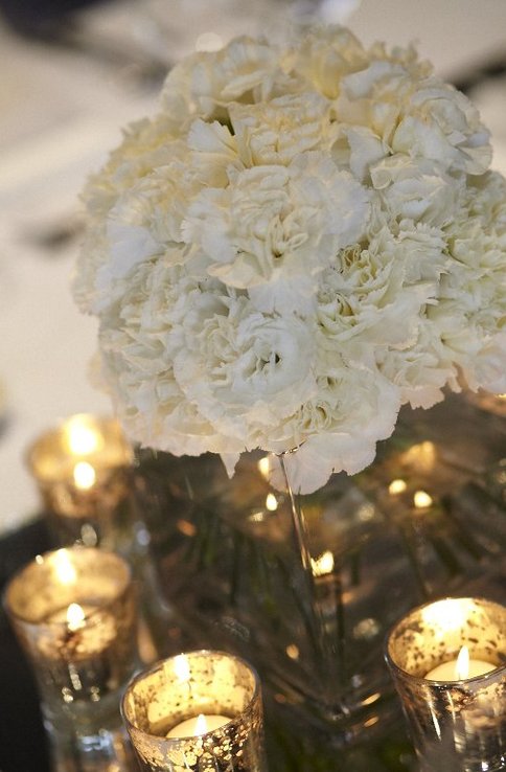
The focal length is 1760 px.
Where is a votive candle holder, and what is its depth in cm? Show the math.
Pixel: (77, 651)
Opposite edges: (67, 548), (96, 770)
Size in pixels = √((96 − 67)² + (770 − 548)²) = 224 px
Actual size ≈ 12.3 cm
Distance = focal length × actual size ÷ size in pixels = 1760 × 12.3 ÷ 224 = 96.6 cm
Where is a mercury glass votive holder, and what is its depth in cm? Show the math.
Pixel: (197, 714)
Opposite edges: (121, 708), (262, 721)
Size in pixels = √((262 − 121)² + (721 − 708)²) = 142 px
Actual size ≈ 7.0 cm
Distance = focal length × actual size ÷ size in pixels = 1760 × 7.0 ÷ 142 = 86.8 cm
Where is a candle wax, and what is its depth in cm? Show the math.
Pixel: (453, 672)
Opposite edges: (426, 676), (495, 665)
Size in pixels = √((495 − 426)² + (676 − 665)²) = 70 px
Actual size ≈ 3.5 cm
Distance = focal length × actual size ÷ size in pixels = 1760 × 3.5 ÷ 70 = 88.0 cm
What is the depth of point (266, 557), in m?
0.918
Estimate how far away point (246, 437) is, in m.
0.805
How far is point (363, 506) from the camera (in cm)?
90.4
